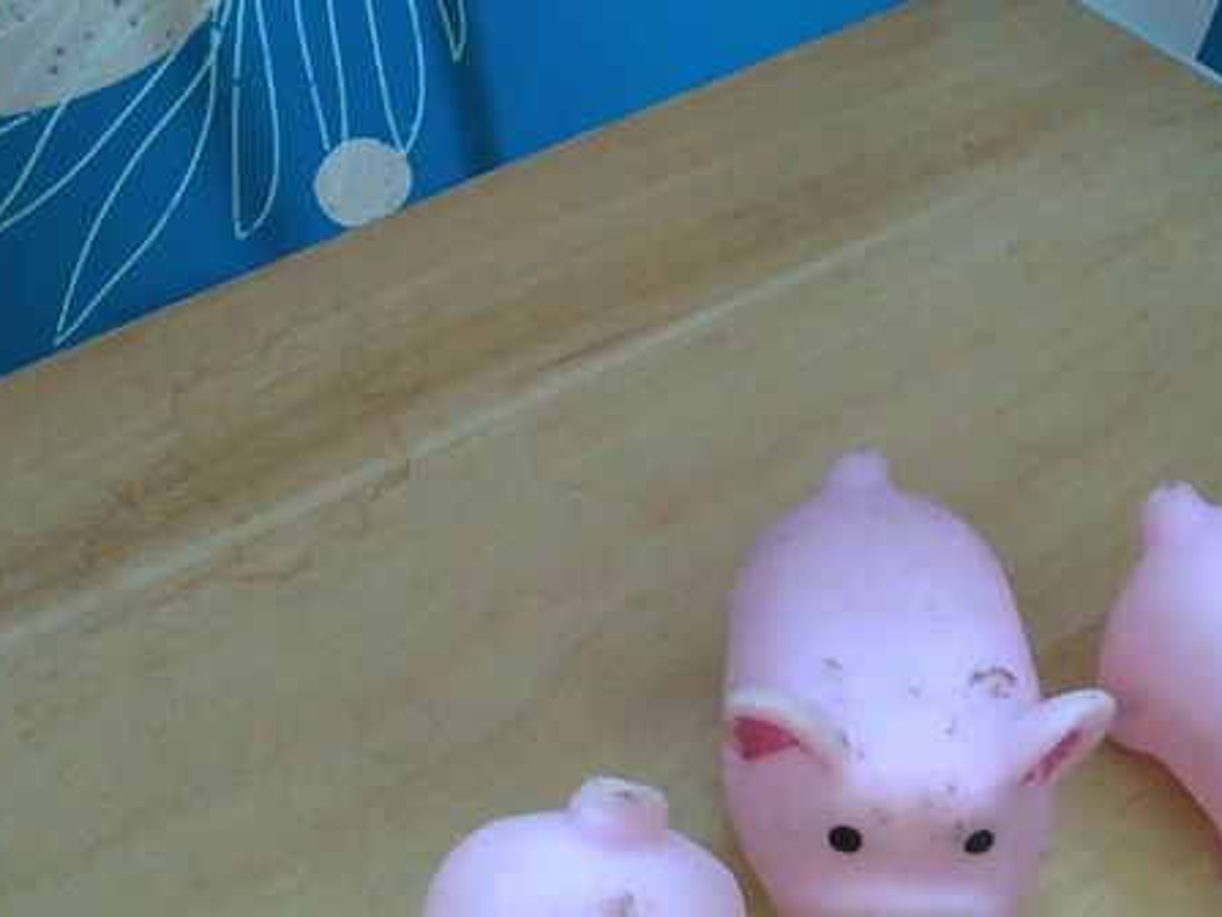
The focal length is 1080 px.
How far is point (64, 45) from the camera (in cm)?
32.1
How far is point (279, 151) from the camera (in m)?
0.367
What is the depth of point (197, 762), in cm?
13.0
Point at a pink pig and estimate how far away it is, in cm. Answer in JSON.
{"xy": [898, 754], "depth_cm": 9.2}
